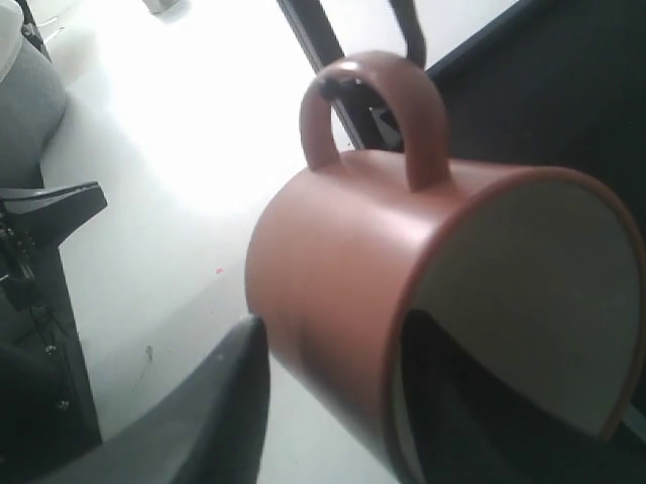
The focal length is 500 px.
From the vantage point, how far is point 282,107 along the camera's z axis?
590 mm

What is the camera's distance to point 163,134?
0.65 meters

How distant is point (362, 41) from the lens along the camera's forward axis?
0.60 meters

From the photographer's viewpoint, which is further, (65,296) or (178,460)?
(65,296)

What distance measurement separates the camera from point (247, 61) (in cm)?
68.2

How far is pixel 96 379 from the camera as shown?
0.45m

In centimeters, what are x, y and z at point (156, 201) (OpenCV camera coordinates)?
(-18.9, -2.1, 57.2)

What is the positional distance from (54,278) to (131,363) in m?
0.17

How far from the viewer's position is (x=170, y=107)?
686mm

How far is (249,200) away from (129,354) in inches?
7.24

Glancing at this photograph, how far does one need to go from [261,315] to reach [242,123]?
494 mm

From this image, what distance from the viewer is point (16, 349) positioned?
40.9cm

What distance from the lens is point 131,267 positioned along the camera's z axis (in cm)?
52.1

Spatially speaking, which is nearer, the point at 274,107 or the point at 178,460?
the point at 178,460

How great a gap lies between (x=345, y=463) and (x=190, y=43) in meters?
0.66

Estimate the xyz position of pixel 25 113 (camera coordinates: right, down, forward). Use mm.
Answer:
(-399, -143, 677)

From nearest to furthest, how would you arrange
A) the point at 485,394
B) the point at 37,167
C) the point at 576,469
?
the point at 576,469, the point at 485,394, the point at 37,167

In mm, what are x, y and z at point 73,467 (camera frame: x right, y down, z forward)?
(-32, 32, 64)

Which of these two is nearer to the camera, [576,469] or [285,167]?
[576,469]

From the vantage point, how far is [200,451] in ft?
0.22

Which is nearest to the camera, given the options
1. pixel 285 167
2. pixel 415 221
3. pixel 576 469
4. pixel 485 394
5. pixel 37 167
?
pixel 576 469

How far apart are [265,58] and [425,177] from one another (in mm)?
603

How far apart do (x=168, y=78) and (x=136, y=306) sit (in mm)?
389
